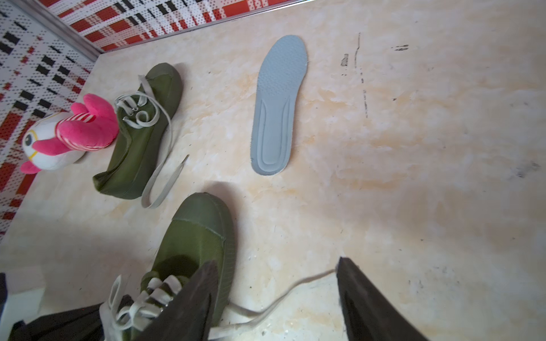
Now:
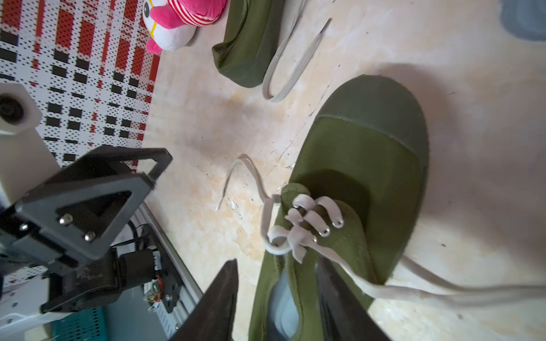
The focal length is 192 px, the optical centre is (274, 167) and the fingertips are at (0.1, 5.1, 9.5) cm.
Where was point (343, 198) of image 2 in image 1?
[184, 273]
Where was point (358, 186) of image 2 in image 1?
[193, 263]
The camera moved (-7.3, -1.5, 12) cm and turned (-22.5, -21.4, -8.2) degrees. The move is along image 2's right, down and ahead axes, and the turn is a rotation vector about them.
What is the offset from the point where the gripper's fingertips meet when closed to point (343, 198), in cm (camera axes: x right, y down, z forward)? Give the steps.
Match in image 1: (184, 273)
Lens distortion: small
With the camera's turn undone = (184, 273) rotated by (22.5, 21.4, 8.2) degrees = (261, 177)
Shift in x = 261 - 343 = -82 px
Pixels from centre = 261 - 274 = -13 px
Depth = (focal length * move right - pixels from centre * move ahead) / shift = (192 * (-7.3) - (-13) * 12) / (-82) = (-1401.6 - (-156)) / (-82) = -1245.6 / (-82) = 15.2 cm
Right of the camera: about 5.5 cm
Down from the camera: about 2.3 cm
From the fingertips = (right, down, depth) - fingertips = (5.5, 2.3, 15.2) - (0.1, 5.1, 9.5) = (5.4, -2.8, 5.7) cm
Would the fingertips close on that exact spot? no
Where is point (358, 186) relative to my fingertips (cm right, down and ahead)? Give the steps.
Match in image 1: (193, 263)
Lens distortion: small
With the camera's turn undone = (193, 263) rotated by (22.5, 21.4, 8.2) degrees = (268, 171)
Shift in x = 268 - 358 = -90 px
Pixels from centre = 268 - 274 = -6 px
Depth = (focal length * move right - pixels from centre * move ahead) / shift = (192 * (-7.3) - (-6) * 12) / (-90) = (-1401.6 - (-72)) / (-90) = -1329.6 / (-90) = 14.8 cm
Right of the camera: about 6.5 cm
Down from the camera: about 1.3 cm
From the fingertips = (right, down, depth) - fingertips = (6.5, 1.3, 14.8) - (0.1, 5.1, 9.5) = (6.4, -3.8, 5.3) cm
Would the fingertips close on that exact spot? no
